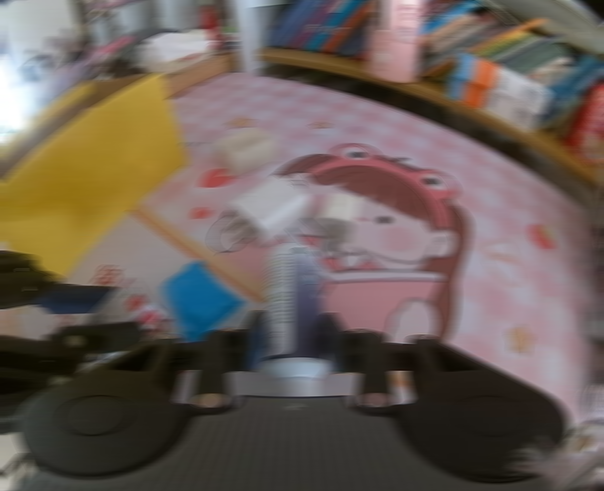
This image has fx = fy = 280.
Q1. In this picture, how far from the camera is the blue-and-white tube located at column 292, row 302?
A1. 12.9 cm

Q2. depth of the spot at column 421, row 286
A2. 19.7 cm

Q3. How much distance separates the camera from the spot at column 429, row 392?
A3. 5.6 cm

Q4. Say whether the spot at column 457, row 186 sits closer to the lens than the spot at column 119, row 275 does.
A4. no

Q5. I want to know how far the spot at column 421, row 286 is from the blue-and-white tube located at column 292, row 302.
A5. 11.9 cm

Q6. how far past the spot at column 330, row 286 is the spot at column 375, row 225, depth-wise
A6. 3.3 cm

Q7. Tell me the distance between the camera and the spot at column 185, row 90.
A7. 48.3 cm

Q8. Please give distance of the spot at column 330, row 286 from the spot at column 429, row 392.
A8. 14.6 cm

